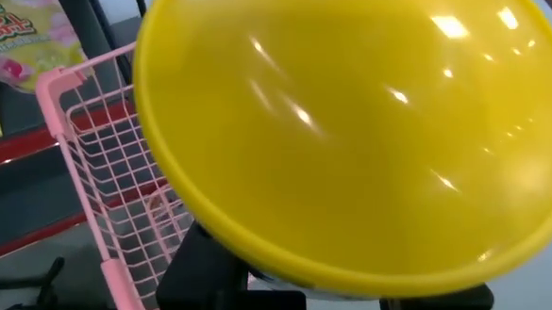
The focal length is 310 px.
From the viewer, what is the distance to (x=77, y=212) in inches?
34.35

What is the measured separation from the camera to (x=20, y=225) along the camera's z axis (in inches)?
32.88

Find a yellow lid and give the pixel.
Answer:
(357, 129)

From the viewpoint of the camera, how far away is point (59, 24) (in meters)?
0.47

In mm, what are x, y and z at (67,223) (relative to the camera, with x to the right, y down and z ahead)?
(-588, 195, 880)

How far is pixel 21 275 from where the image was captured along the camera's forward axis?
904 millimetres

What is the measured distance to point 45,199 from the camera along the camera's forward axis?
33.97 inches

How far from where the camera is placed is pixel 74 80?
0.38 metres

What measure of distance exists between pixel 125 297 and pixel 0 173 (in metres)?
0.83

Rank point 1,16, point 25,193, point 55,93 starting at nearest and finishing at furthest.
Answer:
point 55,93 < point 1,16 < point 25,193

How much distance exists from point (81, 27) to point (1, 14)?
176 millimetres

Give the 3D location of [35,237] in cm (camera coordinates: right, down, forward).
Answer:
(-65.8, 22.7, 85.4)

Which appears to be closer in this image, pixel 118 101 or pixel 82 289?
pixel 118 101

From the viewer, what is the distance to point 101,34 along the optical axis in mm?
616

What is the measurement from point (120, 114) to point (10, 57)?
17.4cm

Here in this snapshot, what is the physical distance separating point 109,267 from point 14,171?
789 millimetres

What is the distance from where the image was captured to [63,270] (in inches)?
36.58

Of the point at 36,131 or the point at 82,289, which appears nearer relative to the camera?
the point at 36,131
